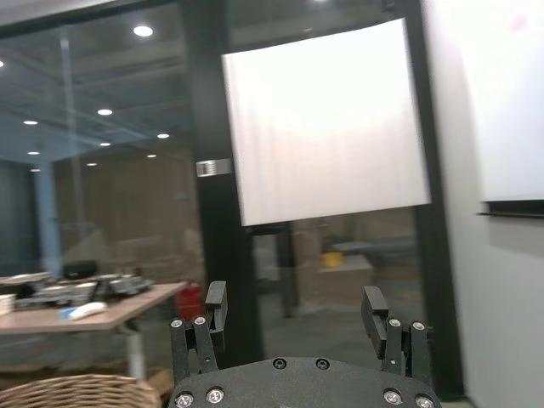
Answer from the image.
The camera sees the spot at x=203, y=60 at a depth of 1.85 meters.
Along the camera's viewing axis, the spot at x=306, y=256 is 1.84 meters out.
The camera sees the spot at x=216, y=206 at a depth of 1.84 meters.
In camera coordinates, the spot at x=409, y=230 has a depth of 1.68 meters.
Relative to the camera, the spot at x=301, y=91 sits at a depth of 1.79 meters.
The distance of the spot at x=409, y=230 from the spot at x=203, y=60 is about 1.42 meters.
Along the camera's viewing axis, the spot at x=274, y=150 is 1.85 meters out.
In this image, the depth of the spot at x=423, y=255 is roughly 1.66 meters.
